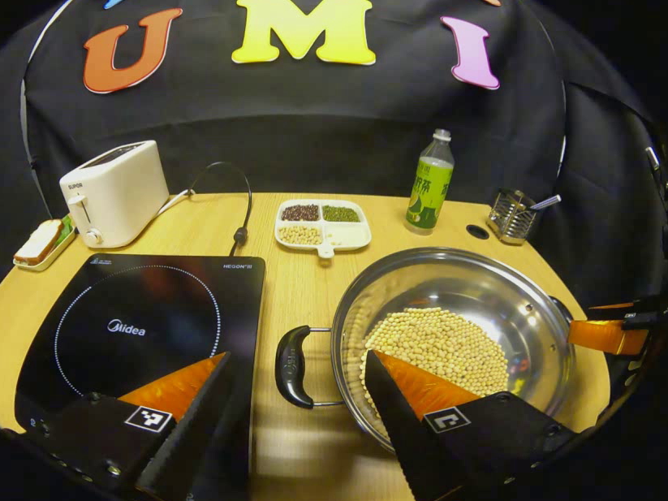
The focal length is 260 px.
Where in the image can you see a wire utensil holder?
(512, 217)

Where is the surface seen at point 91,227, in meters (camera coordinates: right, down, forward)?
(-0.391, -0.042, 0.282)

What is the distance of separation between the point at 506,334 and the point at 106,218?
23.02 inches

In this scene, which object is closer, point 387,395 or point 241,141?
point 387,395

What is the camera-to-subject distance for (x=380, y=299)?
9.86 inches

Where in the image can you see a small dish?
(49, 261)

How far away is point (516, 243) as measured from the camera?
0.420 meters

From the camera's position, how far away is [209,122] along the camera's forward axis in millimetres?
461

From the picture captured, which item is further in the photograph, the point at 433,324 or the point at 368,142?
the point at 368,142

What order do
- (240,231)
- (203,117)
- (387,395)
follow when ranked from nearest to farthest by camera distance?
(387,395) → (240,231) → (203,117)

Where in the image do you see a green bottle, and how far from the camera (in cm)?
(431, 184), 37.4 cm

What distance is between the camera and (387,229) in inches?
17.31

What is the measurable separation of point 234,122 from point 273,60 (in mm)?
186

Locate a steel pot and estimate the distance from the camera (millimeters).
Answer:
(504, 294), 257 millimeters

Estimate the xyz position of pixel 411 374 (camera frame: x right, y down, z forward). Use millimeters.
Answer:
(42, 72, 116)

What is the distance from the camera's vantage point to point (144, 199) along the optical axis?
0.376 metres

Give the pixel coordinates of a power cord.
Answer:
[241, 235]

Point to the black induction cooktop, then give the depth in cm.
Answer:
[147,326], 18.8 cm

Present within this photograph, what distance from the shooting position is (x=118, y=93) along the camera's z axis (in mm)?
343

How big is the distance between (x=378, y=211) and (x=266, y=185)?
275mm

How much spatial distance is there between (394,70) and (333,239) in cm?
47.7

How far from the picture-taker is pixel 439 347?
0.757 ft

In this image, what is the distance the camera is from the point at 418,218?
41.9 cm
